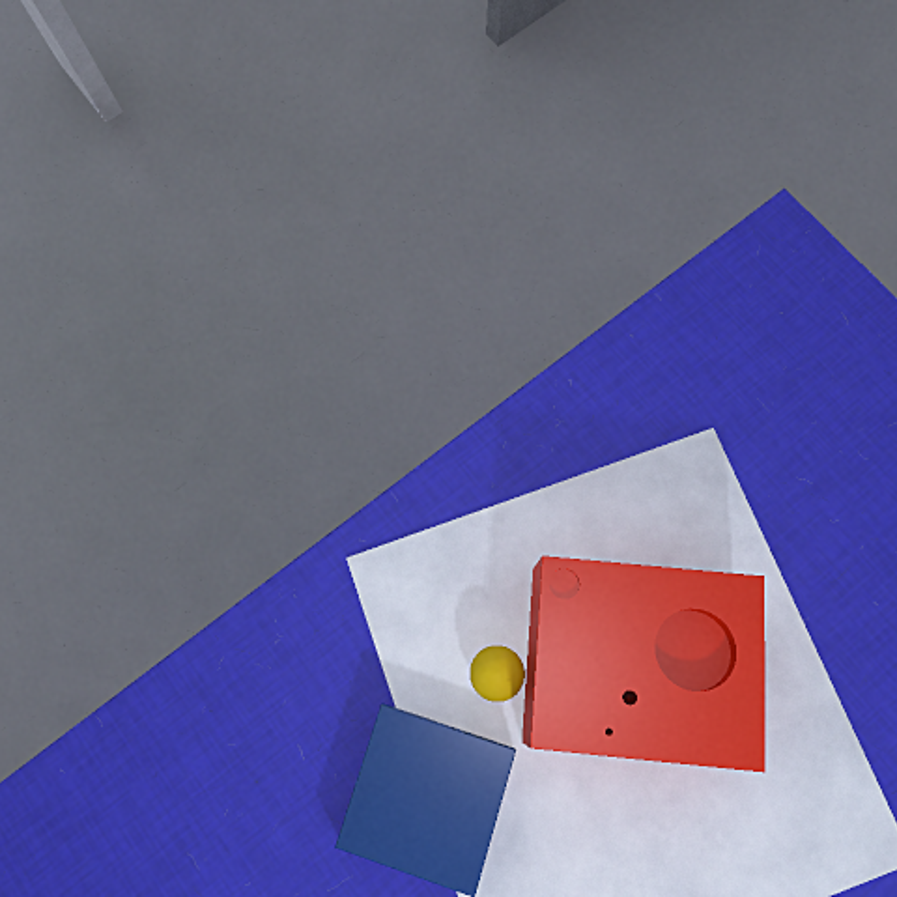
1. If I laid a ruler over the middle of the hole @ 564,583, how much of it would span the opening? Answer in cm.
2.1 cm
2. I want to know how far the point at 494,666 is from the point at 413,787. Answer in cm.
10.0 cm
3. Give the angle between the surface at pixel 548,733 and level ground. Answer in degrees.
0 degrees
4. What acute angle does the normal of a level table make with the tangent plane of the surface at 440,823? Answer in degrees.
90 degrees
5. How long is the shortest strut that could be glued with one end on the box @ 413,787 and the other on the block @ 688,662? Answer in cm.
0.7 cm
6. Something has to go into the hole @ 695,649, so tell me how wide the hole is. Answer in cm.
5.4 cm
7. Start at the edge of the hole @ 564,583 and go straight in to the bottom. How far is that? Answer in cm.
0.3 cm
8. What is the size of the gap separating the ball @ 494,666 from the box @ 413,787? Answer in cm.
2.6 cm
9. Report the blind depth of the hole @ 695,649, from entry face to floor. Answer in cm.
1.3 cm
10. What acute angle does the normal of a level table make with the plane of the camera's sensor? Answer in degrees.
75 degrees
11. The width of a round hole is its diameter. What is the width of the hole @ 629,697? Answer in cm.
1.0 cm
